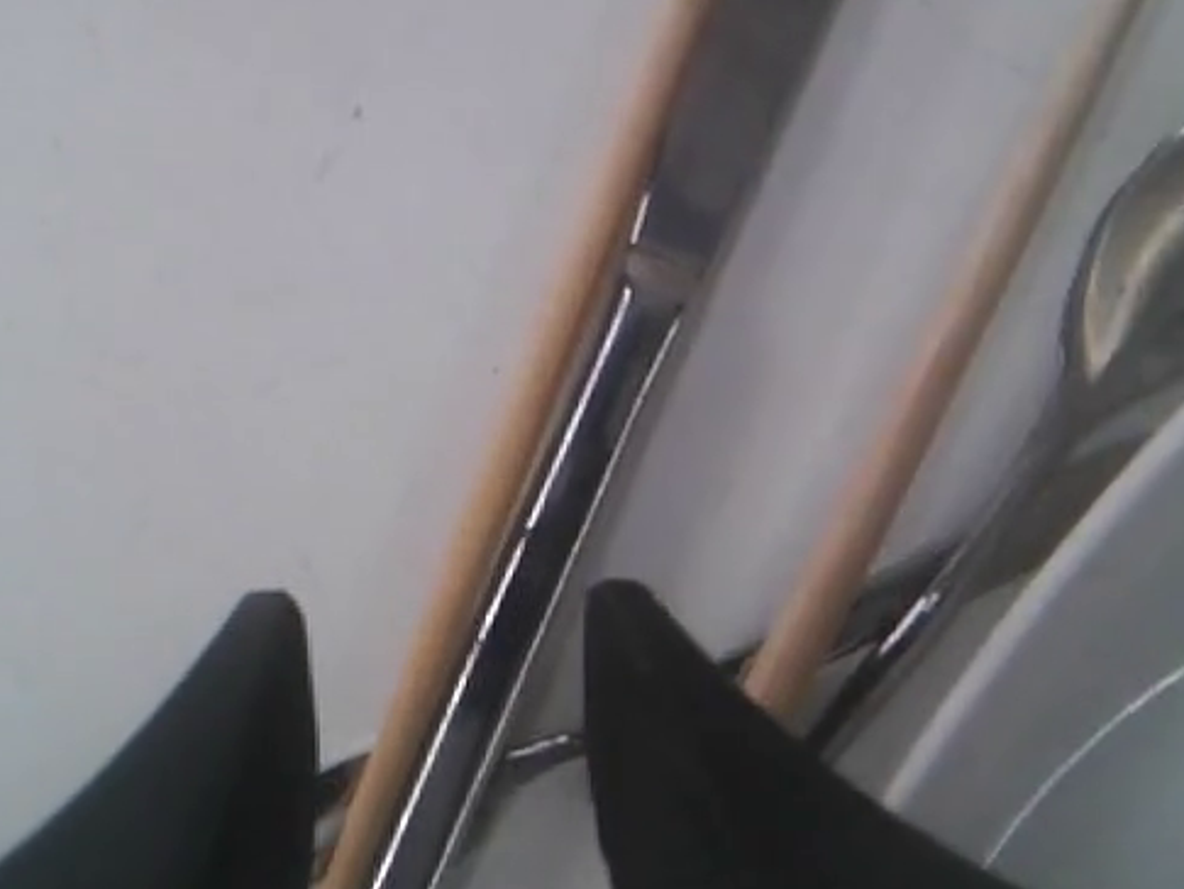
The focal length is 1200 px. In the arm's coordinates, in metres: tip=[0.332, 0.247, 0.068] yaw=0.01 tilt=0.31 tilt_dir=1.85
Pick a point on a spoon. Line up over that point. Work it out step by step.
Spoon: at (1141, 255)
Where the gripper would land: (447, 621)
Offset right in the picture ≈ 0.097 m
Offset up in the picture ≈ 0.055 m
Picture right, in the arm's axes = (cos(yaw), sin(yaw)) = (cos(0.01), sin(0.01)) = (1.000, 0.010)
Picture up, in the arm's axes = (-sin(yaw), cos(yaw)) = (-0.010, 1.000)
Move = offset right * picture right + offset up * picture up = 0.097 * (1.000, 0.010) + 0.055 * (-0.010, 1.000) = (0.096, 0.056) m
Goal = tip + move = (0.332, 0.247) + (0.096, 0.056) = (0.428, 0.303) m
Length of the move = sqrt(0.096^2 + 0.056^2) = 0.111 m
Lined up before moving (within 0.02 m)? 0.111 >= 0.02, so no
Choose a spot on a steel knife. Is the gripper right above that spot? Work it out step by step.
Steel knife: at (635, 355)
Where the gripper would land: (447, 621)
Offset right in the picture ≈ 0.026 m
Offset up in the picture ≈ 0.040 m
Picture right, in the arm's axes = (cos(yaw), sin(yaw)) = (cos(0.01), sin(0.01)) = (1.000, 0.010)
Picture up, in the arm's axes = (-sin(yaw), cos(yaw)) = (-0.010, 1.000)
Move = offset right * picture right + offset up * picture up = 0.026 * (1.000, 0.010) + 0.040 * (-0.010, 1.000) = (0.026, 0.040) m
Goal = tip + move = (0.332, 0.247) + (0.026, 0.040) = (0.358, 0.287) m
Length of the move = sqrt(0.026^2 + 0.040^2) = 0.048 m
Lined up (within 0.02 m)? 0.048 >= 0.02, so no
